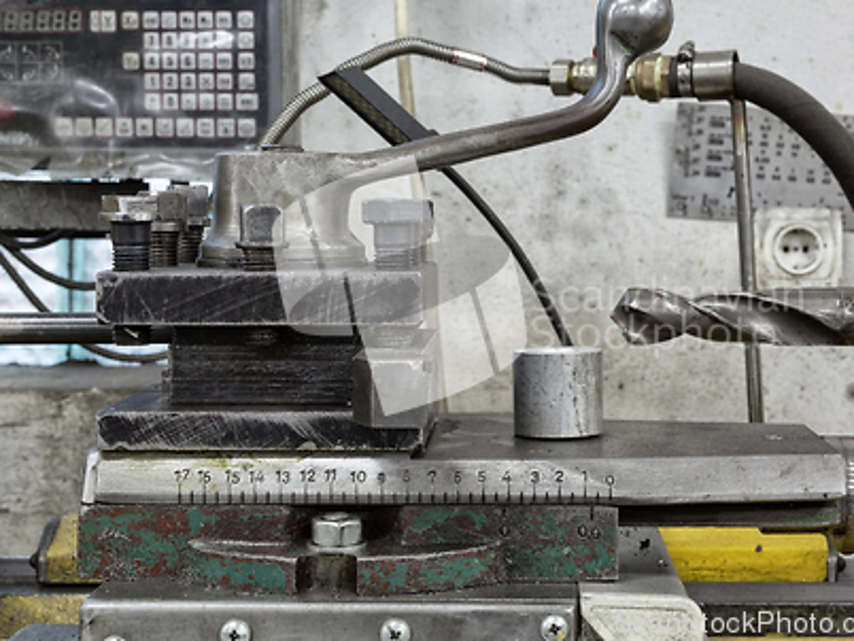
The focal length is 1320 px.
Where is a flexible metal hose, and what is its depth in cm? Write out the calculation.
Location: (400, 52)
Edges: (262, 136), (549, 71)
Apparent size = sqrt((549 - 262)^2 + (136 - 71)^2) = 294 px
Real size ≈ 13.0 cm
Distance = focal length * real size / apparent size = 1320 * 13.0 / 294 = 58.4 cm
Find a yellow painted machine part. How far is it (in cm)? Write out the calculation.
Location: (746, 555)
Edges: (668, 550), (827, 559)
Apparent size = sqrt((827 - 668)^2 + (559 - 550)^2) = 159 px
Real size ≈ 7.2 cm
Distance = focal length * real size / apparent size = 1320 * 7.2 / 159 = 59.8 cm
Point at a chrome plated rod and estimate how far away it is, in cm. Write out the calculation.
Location: (744, 251)
Edges: (736, 98), (757, 421)
Apparent size = sqrt((757 - 736)^2 + (421 - 98)^2) = 324 px
Real size ≈ 15.7 cm
Distance = focal length * real size / apparent size = 1320 * 15.7 / 324 = 64.0 cm
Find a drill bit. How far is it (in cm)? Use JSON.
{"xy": [759, 317], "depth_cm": 49.7}
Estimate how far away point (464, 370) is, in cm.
83.9
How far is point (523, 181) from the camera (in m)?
0.839
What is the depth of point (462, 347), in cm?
83.6
